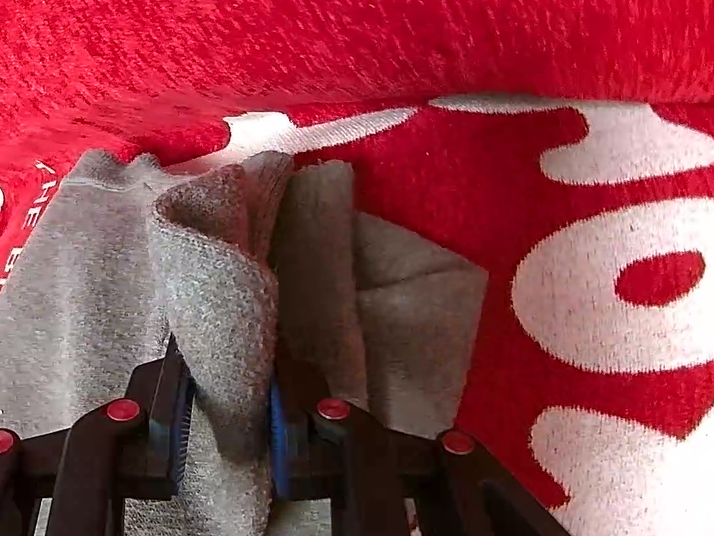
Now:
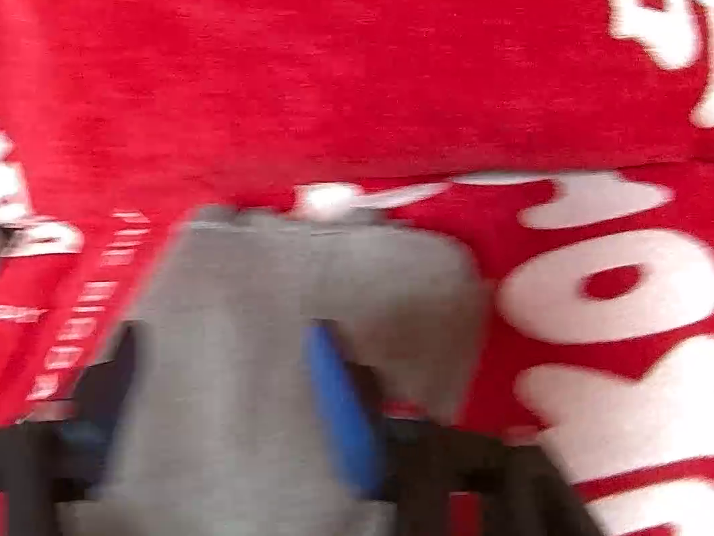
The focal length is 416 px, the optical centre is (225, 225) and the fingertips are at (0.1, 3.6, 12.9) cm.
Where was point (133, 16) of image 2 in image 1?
out of view
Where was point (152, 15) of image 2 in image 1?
out of view
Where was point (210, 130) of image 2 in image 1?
[77, 59]
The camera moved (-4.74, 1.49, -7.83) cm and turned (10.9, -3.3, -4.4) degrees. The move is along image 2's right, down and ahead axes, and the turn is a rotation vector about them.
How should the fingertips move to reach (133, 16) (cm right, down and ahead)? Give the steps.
In image 1: out of view, so can't triangulate
Depth by eye ≈ 25.5 cm
Right of the camera ≈ -6.3 cm
Down from the camera ≈ -14.4 cm
Offset = (right, down, depth) − fingertips = (-6.3, -14.4, 25.5) − (0.1, 3.6, 12.9) = (-6.4, -18.0, 12.6) cm
If I closed now, would that point be between the fingertips? no
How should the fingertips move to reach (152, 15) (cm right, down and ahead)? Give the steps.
In image 1: out of view, so can't triangulate
Depth by eye ≈ 24.7 cm
Right of the camera ≈ -4.8 cm
Down from the camera ≈ -13.9 cm
Offset = (right, down, depth) − fingertips = (-4.8, -13.9, 24.7) − (0.1, 3.6, 12.9) = (-4.9, -17.5, 11.8) cm
If I closed now, would that point be between the fingertips? no
